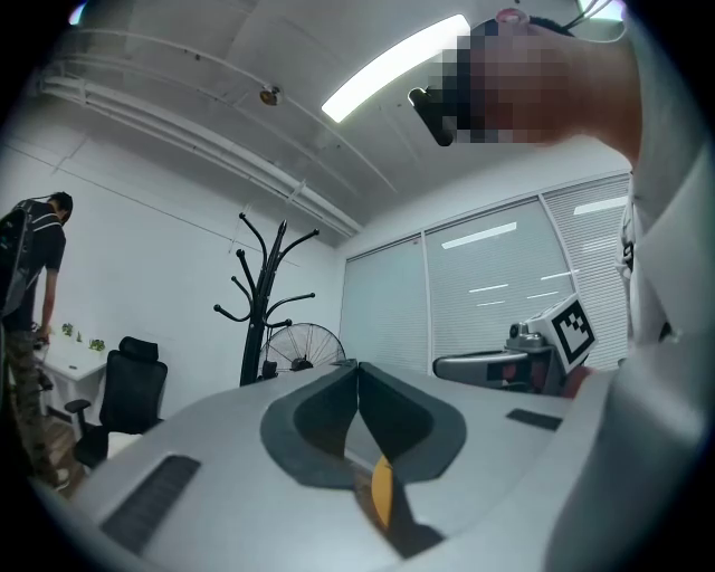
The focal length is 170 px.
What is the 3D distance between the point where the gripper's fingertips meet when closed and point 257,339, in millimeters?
503

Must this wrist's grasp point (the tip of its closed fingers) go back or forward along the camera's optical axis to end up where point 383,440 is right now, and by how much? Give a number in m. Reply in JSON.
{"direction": "back", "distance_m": 0.040}

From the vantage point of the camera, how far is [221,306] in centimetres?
134.1

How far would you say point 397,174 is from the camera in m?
2.094

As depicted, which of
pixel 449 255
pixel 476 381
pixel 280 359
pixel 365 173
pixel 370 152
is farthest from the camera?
pixel 365 173

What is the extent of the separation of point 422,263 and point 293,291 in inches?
58.20

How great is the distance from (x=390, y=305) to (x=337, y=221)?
126.9 cm

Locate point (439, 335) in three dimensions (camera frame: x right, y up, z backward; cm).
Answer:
(63.8, -40.2, -121.0)

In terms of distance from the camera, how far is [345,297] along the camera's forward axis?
2051mm

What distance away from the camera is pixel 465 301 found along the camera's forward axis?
3.795ft

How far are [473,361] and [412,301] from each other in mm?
1366

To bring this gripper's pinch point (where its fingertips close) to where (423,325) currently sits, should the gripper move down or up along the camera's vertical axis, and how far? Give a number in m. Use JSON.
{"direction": "down", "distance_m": 0.290}

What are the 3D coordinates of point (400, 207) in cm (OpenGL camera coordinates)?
(51.6, 93.3, -190.0)

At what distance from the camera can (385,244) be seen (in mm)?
1847

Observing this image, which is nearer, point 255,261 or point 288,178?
point 288,178

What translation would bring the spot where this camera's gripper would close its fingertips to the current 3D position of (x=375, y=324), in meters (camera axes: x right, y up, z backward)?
(0.173, -0.349, -1.538)

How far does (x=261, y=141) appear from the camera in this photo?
5.093 feet

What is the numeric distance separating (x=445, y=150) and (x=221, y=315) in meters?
3.118

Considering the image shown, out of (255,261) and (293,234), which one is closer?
(255,261)

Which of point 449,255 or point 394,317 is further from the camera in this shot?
point 394,317

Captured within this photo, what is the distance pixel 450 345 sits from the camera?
1.132 metres

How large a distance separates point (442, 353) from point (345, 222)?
182.8 cm

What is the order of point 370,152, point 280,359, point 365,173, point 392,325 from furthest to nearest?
point 365,173 > point 370,152 > point 392,325 > point 280,359

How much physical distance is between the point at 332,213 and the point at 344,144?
3.325 feet

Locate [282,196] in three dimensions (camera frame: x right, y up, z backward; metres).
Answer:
(-0.824, 0.964, -1.627)

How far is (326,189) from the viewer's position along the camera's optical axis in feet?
7.433

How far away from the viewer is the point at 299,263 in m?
2.091
